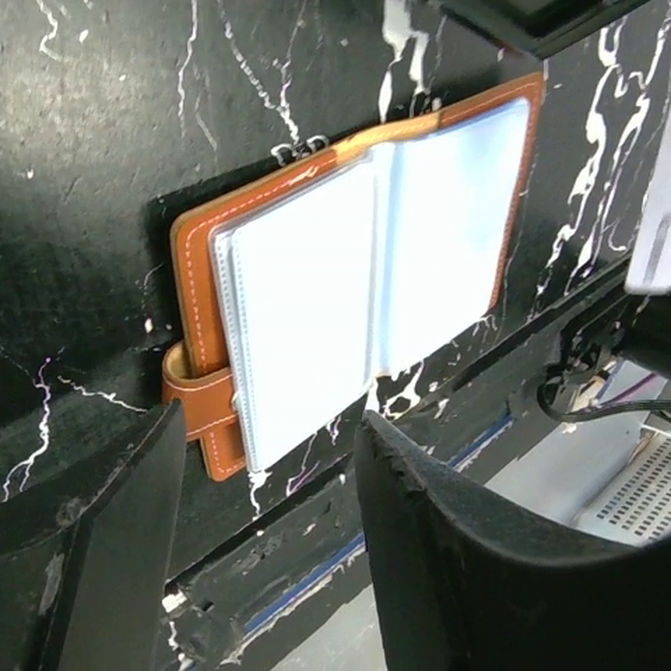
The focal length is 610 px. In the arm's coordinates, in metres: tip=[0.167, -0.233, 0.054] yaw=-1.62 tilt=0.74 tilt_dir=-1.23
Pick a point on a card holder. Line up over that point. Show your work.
Card holder: pixel (196, 373)
Spot straight below the gripper: (189, 352)
Gap right in the image ≈ 0.001 m
Gap up in the image ≈ -0.009 m
Image right, in the arm's axes = (cos(yaw), sin(yaw)) = (cos(-1.62), sin(-1.62)) = (-0.049, -0.999)
Image up, in the arm's axes = (-sin(yaw), cos(yaw)) = (0.999, -0.049)
Move = gap right × image right + gap up × image up = 0.001 × (-0.049, -0.999) + (-0.009) × (0.999, -0.049) = (-0.009, -0.001) m
Goal = tip + move = (0.167, -0.233) + (-0.009, -0.001) = (0.158, -0.234) m
Distance to move = √((-0.009)² + (-0.001)²) = 0.009 m
Lined up before the move (within 0.02 m)? 0.009 < 0.02, so yes
